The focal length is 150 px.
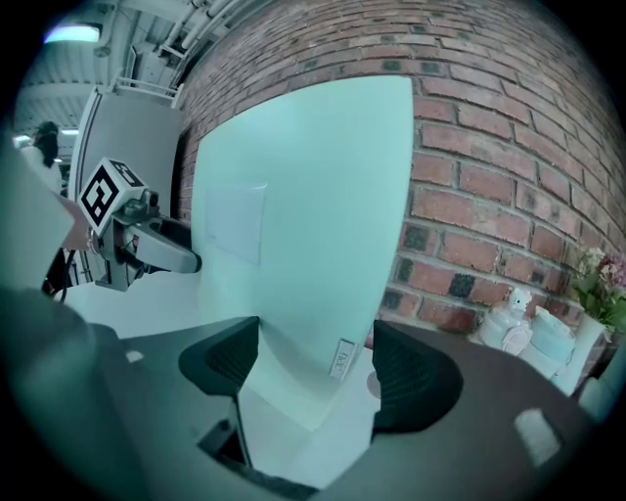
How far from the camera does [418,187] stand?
19.7 cm

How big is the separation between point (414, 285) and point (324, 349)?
21.9 centimetres

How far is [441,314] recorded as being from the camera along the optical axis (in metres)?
0.20

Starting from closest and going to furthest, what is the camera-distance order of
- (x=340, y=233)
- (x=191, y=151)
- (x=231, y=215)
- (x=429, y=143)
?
(x=340, y=233), (x=231, y=215), (x=429, y=143), (x=191, y=151)

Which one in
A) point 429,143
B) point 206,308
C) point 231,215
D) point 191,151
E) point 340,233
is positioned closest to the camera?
point 340,233

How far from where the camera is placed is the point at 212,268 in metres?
0.12

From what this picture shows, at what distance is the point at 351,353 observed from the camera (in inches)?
2.61

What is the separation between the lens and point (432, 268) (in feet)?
0.66

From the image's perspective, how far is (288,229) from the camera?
75mm

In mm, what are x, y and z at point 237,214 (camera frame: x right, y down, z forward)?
(-56, -23, 96)

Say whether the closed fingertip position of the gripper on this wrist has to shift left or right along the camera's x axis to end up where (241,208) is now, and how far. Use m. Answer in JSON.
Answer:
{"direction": "left", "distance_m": 0.044}

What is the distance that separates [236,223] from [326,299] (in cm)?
8.0

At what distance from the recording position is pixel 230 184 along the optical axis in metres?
0.10

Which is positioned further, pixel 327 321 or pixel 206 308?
pixel 206 308

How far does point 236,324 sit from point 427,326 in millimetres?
302

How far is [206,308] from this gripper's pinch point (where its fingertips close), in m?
0.10

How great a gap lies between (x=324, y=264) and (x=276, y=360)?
82mm

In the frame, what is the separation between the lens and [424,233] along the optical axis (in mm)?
203

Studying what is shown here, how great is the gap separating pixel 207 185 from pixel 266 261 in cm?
9.4

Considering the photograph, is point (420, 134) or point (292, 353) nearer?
point (292, 353)

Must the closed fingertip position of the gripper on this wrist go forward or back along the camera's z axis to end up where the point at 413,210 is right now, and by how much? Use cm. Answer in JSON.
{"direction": "forward", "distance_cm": 10.0}

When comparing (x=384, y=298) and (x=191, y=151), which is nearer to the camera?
(x=384, y=298)

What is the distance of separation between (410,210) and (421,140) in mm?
122

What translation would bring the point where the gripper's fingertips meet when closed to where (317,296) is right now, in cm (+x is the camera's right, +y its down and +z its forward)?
(0.8, -2.9, -3.6)

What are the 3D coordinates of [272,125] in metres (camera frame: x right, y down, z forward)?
(-0.027, -0.074, 0.073)

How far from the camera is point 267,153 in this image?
76 mm

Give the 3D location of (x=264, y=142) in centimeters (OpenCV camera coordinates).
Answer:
(-3.2, -6.5, 7.7)
